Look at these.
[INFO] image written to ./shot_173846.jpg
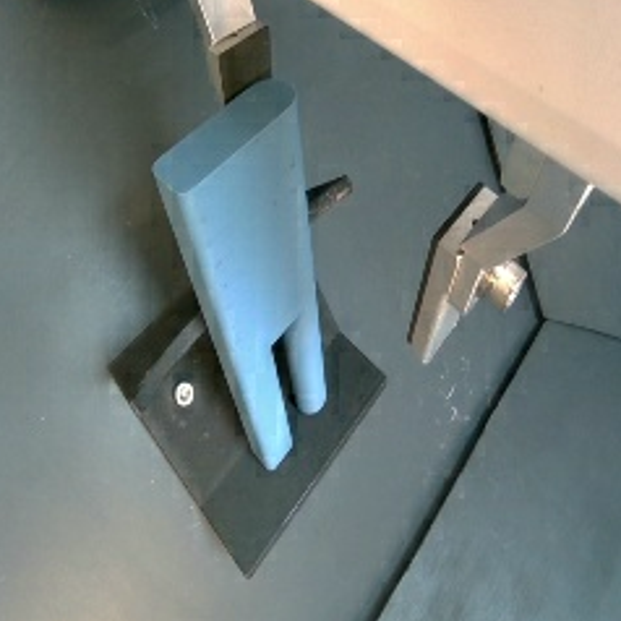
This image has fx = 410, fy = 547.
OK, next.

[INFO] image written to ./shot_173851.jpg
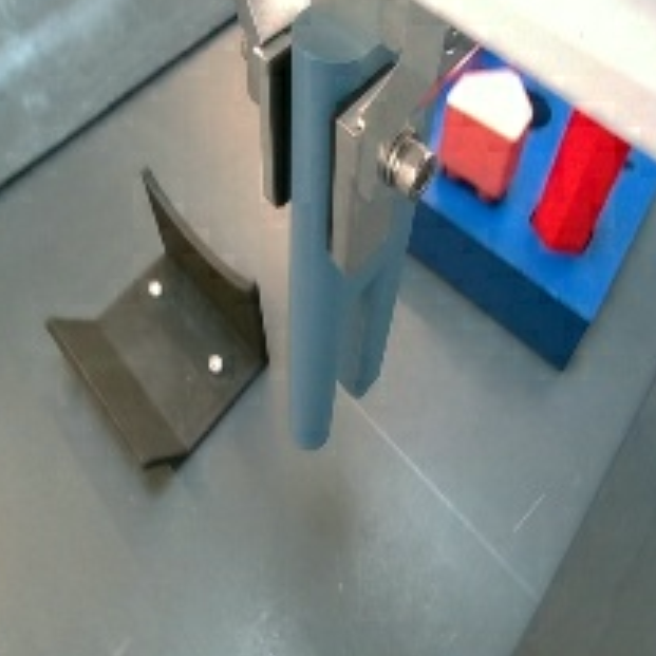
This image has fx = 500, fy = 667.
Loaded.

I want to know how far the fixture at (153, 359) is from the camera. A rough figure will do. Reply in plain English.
Looking through the camera, the fixture at (153, 359) is about 14 in away.
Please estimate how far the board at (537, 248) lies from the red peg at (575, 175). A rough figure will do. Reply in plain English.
The segment joining the board at (537, 248) and the red peg at (575, 175) has a length of 2 in.
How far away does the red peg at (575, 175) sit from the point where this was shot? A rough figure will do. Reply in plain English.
The range from the camera to the red peg at (575, 175) is 12 in.
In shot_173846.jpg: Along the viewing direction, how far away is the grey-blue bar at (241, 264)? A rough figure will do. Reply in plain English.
Looking through the camera, the grey-blue bar at (241, 264) is about 6 in away.
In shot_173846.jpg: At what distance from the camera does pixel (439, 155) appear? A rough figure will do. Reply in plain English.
Pixel (439, 155) sits 13 in from the camera.
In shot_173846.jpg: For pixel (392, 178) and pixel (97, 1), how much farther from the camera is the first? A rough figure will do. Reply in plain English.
Relative to the camera, pixel (392, 178) is deeper than pixel (97, 1) by 4 in.
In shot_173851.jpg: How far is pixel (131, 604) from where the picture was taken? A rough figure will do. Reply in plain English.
Relative to the camera, pixel (131, 604) sits at a depth of 12 in.
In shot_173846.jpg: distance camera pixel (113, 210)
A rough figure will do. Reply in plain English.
The camera depth at pixel (113, 210) is 8 in.
